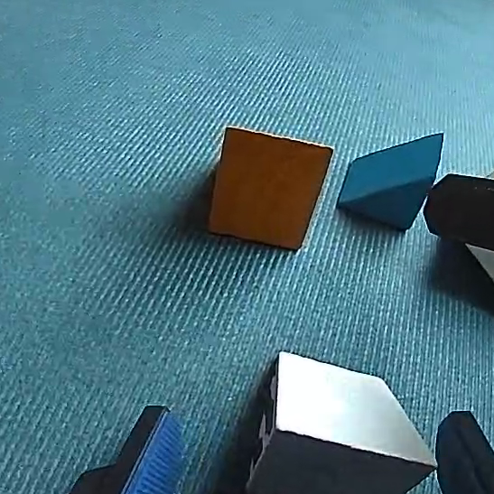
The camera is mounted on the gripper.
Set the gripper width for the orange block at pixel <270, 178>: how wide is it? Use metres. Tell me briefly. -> The physical width of the orange block at pixel <270, 178> comes out to 0.03 meters.
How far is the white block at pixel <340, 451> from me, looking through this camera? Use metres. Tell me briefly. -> The white block at pixel <340, 451> sits 0.10 meters from the camera.
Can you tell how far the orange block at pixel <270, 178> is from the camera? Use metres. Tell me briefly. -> The orange block at pixel <270, 178> has a depth from the camera of 0.15 meters.
